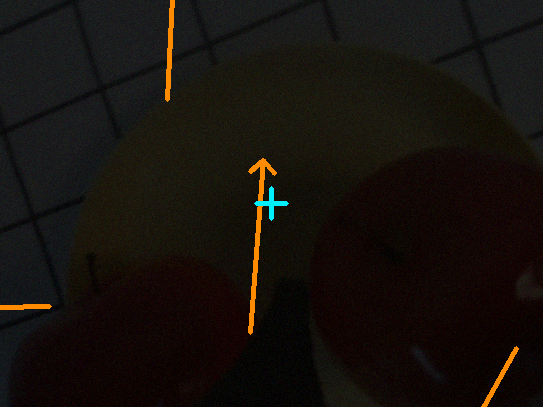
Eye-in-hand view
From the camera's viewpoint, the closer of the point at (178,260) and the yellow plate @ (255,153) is the point at (178,260).
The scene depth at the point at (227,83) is 20.5 centimeters.
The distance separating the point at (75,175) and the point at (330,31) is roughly 12.7 centimeters.
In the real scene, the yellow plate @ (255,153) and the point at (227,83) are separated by 3.0 centimeters, point to point.
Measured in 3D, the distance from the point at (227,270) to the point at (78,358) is 8.3 centimeters.
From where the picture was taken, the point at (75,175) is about 23.1 centimeters away.
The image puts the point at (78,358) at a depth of 14.4 centimeters.
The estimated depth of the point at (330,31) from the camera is 21.1 centimeters.
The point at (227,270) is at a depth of 21.7 centimeters.
